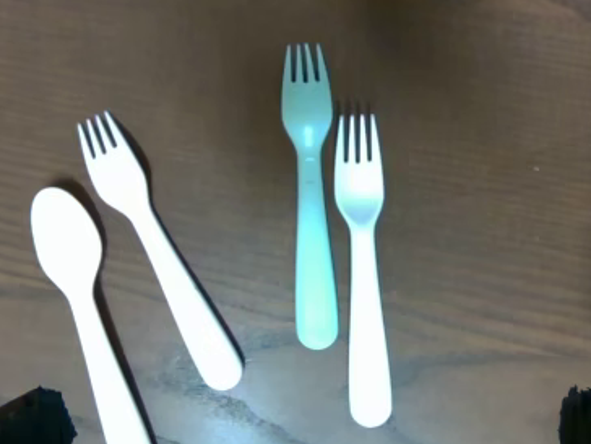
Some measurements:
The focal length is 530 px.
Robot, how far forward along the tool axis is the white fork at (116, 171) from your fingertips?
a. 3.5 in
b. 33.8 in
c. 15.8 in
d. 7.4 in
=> d
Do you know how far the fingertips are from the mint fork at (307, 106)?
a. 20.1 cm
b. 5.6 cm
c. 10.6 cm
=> a
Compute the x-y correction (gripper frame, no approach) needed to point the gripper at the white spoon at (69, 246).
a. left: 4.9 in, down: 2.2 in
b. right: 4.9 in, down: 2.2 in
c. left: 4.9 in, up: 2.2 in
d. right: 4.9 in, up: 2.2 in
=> a
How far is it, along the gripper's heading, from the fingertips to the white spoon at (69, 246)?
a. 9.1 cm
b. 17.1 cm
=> b
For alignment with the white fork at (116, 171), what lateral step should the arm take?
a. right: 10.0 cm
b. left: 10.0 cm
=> b
